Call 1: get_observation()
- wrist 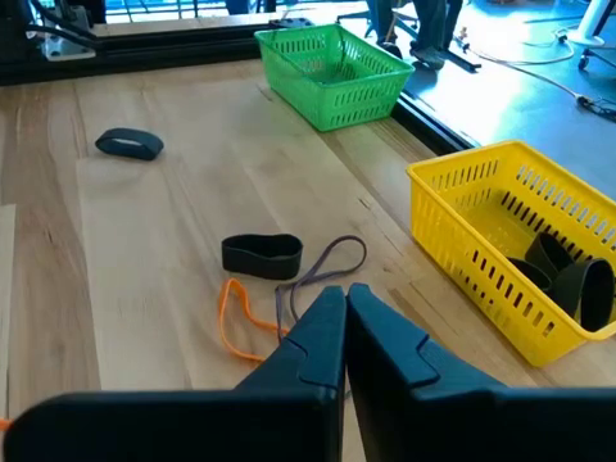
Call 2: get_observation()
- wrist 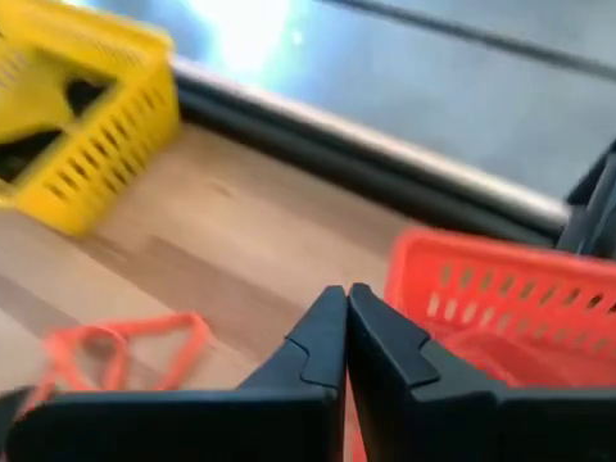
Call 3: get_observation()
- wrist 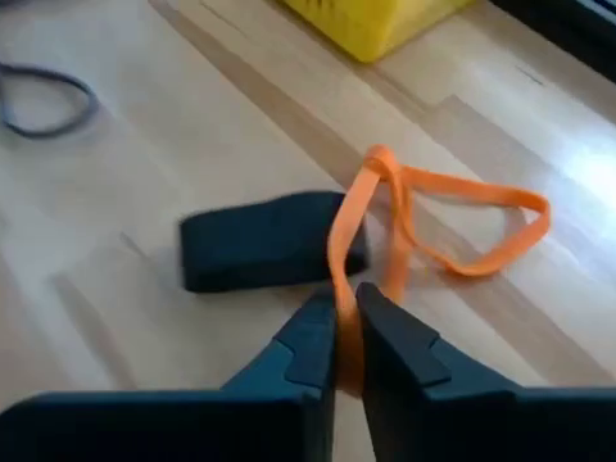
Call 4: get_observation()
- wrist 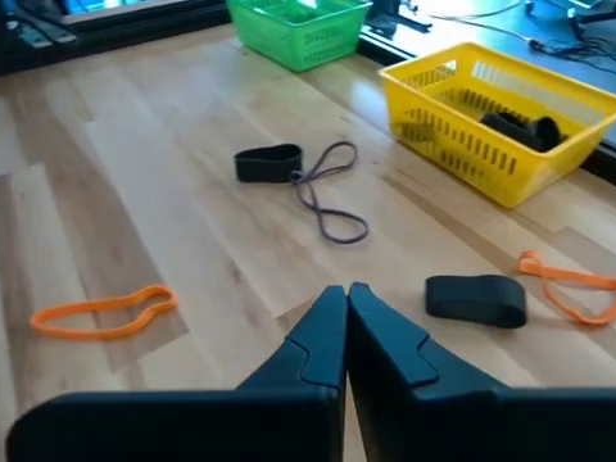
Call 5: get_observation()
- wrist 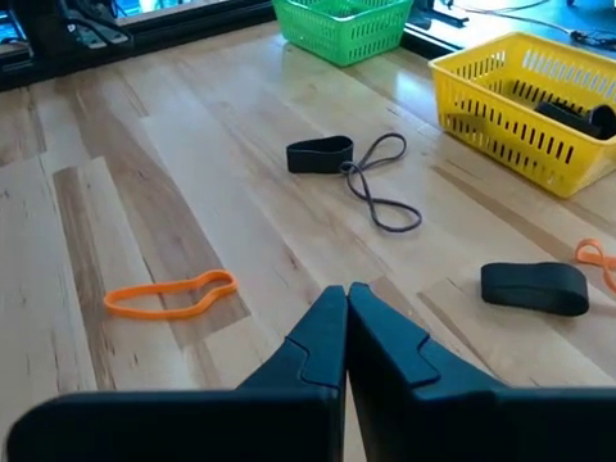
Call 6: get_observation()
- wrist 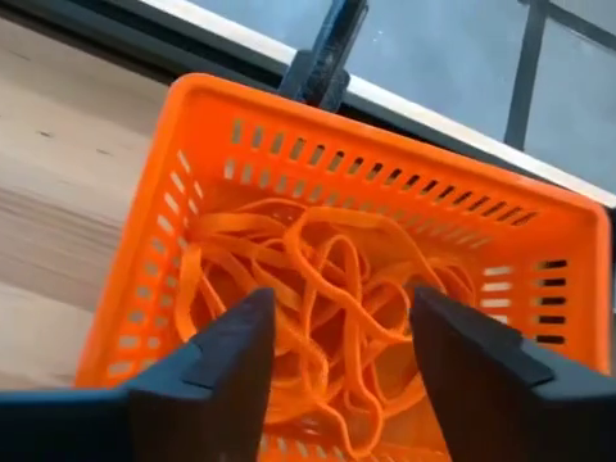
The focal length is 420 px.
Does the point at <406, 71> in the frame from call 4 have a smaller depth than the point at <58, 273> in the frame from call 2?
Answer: nope
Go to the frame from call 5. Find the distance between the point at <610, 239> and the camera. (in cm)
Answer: 26.5 centimetres
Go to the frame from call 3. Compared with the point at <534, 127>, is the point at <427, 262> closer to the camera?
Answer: yep
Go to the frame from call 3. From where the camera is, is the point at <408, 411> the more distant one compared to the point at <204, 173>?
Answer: nope
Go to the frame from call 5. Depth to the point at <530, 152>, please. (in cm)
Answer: 29.3 centimetres
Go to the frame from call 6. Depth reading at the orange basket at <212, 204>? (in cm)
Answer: 16.5 centimetres
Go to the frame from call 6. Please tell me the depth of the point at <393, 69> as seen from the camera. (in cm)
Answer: 127.6 centimetres
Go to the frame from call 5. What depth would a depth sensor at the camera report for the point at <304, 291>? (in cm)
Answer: 25.1 centimetres
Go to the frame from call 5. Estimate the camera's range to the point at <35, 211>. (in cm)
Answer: 32.4 centimetres
